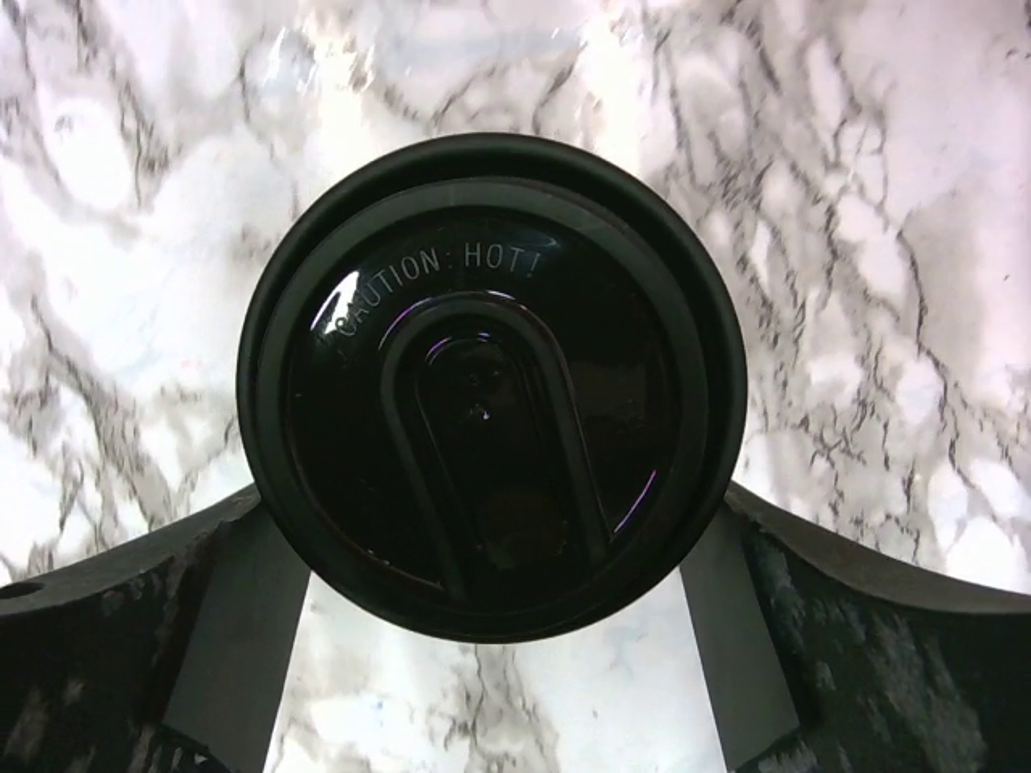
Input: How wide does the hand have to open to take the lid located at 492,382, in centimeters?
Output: 8.5
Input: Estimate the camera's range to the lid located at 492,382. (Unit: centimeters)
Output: 10.2
